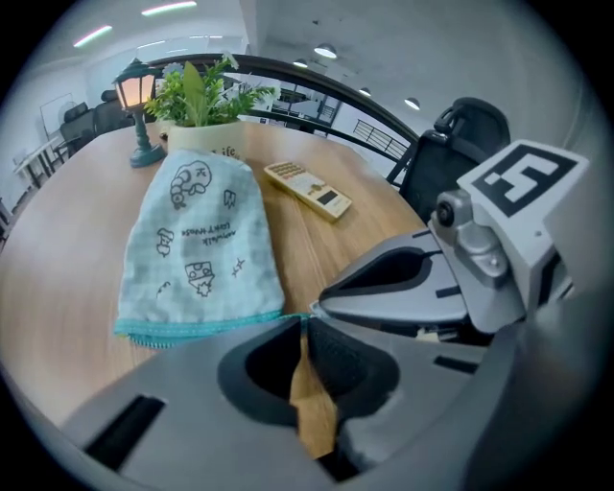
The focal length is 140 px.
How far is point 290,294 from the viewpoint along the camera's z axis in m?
0.127

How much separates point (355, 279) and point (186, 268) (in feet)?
0.458

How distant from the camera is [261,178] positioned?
220 millimetres

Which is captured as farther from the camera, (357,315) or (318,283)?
(318,283)

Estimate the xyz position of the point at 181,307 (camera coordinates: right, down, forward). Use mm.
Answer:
(-93, 46, 83)

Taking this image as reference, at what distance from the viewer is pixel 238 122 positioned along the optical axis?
0.165 m

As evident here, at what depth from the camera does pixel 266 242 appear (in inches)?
5.12

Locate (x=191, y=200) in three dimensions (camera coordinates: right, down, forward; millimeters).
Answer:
(-101, -39, 103)

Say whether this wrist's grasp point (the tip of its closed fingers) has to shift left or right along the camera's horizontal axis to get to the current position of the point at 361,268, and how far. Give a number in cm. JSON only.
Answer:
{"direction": "right", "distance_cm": 3.8}

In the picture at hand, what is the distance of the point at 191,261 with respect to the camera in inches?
3.90

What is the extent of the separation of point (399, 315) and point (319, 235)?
0.435 ft

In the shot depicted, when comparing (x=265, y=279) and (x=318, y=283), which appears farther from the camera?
(x=318, y=283)

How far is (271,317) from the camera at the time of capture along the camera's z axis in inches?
3.94

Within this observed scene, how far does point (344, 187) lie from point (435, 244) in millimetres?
245

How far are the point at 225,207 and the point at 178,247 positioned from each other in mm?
54

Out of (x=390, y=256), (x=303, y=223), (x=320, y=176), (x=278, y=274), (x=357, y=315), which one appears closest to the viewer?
(x=357, y=315)

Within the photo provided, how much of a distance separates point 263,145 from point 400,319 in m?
0.415

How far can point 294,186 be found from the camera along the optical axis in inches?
8.18

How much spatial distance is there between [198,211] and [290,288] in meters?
0.107

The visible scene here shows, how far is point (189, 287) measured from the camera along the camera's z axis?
0.309ft

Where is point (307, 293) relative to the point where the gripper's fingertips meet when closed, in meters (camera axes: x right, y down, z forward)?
(-0.007, -0.007, 0.023)

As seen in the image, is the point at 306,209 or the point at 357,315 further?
the point at 306,209

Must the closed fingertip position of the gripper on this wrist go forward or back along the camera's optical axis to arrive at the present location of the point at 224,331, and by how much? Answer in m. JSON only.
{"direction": "back", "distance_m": 0.024}

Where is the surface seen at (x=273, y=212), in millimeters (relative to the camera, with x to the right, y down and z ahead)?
(-43, -43, 182)

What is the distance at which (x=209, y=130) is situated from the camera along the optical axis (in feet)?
0.433

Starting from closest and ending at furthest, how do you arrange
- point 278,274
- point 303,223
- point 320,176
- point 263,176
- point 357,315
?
1. point 357,315
2. point 278,274
3. point 303,223
4. point 263,176
5. point 320,176

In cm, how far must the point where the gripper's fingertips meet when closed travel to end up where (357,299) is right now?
3.5
